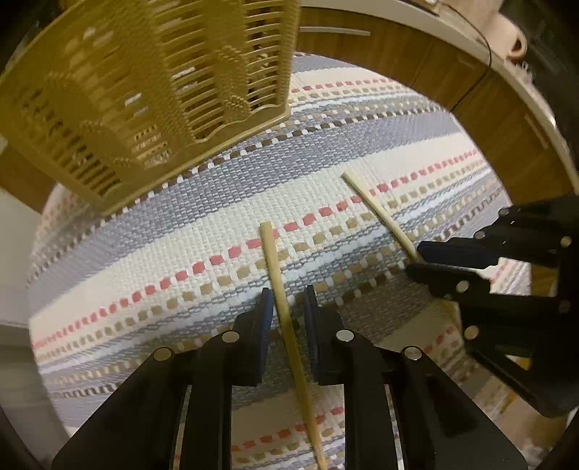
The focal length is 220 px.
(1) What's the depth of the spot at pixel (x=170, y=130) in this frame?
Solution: The spot at pixel (x=170, y=130) sits about 10.1 centimeters away.
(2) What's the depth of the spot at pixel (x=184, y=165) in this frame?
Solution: The spot at pixel (x=184, y=165) sits about 13.4 centimeters away.
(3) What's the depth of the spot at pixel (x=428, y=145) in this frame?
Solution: The spot at pixel (x=428, y=145) sits about 16.8 centimeters away.
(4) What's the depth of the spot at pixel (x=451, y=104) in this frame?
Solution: The spot at pixel (x=451, y=104) sits about 51.3 centimeters away.
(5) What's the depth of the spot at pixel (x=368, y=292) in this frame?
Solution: The spot at pixel (x=368, y=292) sits about 12.5 centimeters away.
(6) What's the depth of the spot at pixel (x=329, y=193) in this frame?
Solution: The spot at pixel (x=329, y=193) sits about 14.2 centimeters away.
